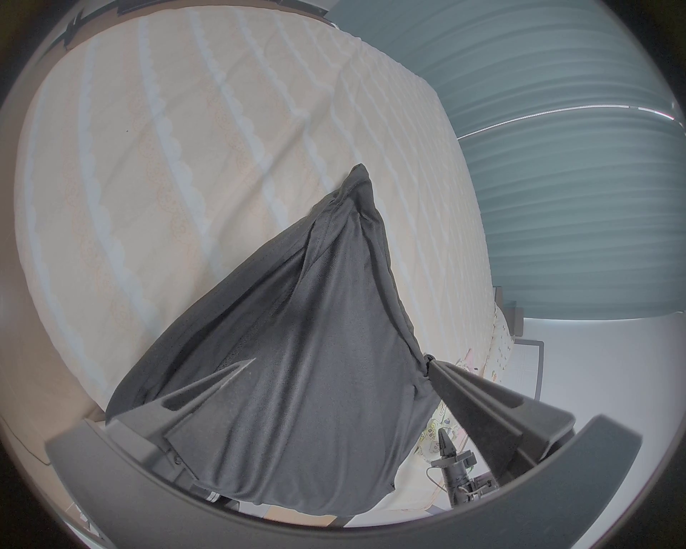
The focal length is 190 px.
The range from the camera to the point at x=282, y=251 is 167 millimetres.
By my estimate, the point at x=392, y=135 is 315 millimetres from the camera.
As the crow flies, the point at x=392, y=135 to the point at x=323, y=320 is 373 millimetres.
Measured from the camera, the closer of the point at x=309, y=115 and the point at x=478, y=360 is the point at x=309, y=115.
Between the point at x=203, y=187 and the point at x=323, y=320, the greater distance from the camera belongs to the point at x=323, y=320.
The depth of the point at x=444, y=322 is 434 millimetres.
